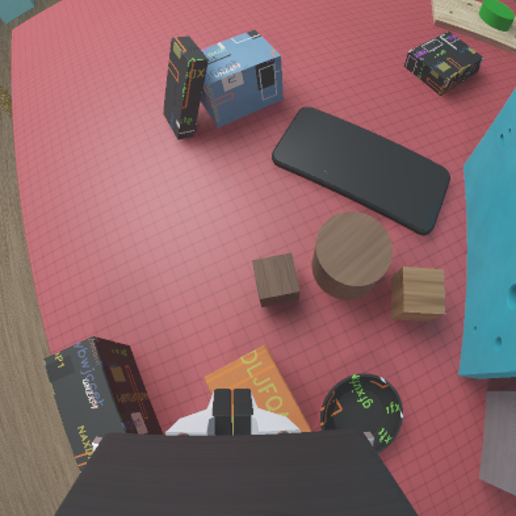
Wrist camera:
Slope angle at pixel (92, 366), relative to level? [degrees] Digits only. 0
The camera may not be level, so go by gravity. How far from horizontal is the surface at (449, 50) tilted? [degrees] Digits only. 0
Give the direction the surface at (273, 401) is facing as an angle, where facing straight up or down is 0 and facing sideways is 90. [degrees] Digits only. 0
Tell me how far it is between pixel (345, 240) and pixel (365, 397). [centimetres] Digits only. 11
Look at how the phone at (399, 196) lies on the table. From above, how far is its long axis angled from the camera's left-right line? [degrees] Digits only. 29
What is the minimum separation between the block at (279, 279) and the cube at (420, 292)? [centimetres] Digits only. 7
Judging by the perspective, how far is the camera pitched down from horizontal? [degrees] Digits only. 71
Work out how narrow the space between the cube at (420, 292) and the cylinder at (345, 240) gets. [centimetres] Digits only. 1
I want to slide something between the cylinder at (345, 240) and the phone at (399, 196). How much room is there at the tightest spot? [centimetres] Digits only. 3
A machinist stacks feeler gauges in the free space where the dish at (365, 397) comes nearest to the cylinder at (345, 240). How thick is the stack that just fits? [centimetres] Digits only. 6
